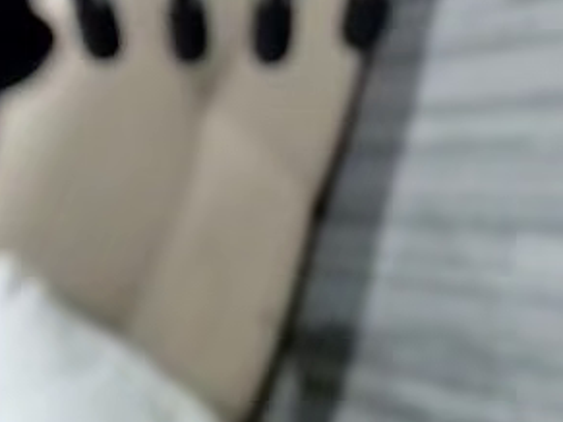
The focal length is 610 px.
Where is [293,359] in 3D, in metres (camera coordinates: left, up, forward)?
(-0.010, -0.144, 0.620)

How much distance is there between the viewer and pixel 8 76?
7.2 centimetres

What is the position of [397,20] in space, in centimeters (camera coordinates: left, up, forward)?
(-14.2, 23.5, 74.2)

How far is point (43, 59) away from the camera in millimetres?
74

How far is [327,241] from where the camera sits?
655mm

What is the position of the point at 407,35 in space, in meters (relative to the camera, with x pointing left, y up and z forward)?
(-0.149, 0.209, 0.720)

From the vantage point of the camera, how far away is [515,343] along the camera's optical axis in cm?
51.0

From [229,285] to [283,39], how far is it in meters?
0.394

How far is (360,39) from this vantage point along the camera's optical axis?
0.455 feet

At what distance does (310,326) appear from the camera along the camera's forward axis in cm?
62.3

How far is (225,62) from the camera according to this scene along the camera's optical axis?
531 mm

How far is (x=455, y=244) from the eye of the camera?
571mm

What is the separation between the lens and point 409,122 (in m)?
0.660
